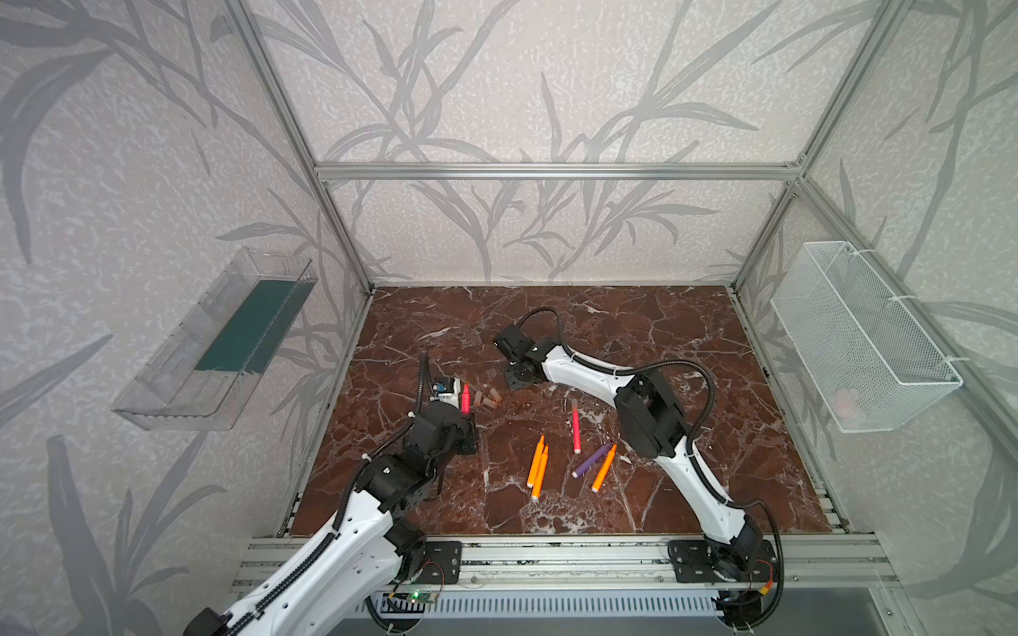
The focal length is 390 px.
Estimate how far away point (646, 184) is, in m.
1.02
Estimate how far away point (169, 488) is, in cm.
61.2
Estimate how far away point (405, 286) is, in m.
1.24
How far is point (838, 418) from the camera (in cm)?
73.2
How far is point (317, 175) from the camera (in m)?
0.95
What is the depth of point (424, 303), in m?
1.20
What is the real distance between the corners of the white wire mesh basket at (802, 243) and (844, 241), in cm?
9.7
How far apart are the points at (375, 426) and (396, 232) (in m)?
0.54
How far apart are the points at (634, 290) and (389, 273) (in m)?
0.78
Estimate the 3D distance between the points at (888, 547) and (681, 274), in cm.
80.7
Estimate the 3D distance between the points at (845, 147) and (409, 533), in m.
1.18
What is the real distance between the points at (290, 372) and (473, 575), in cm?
60.5
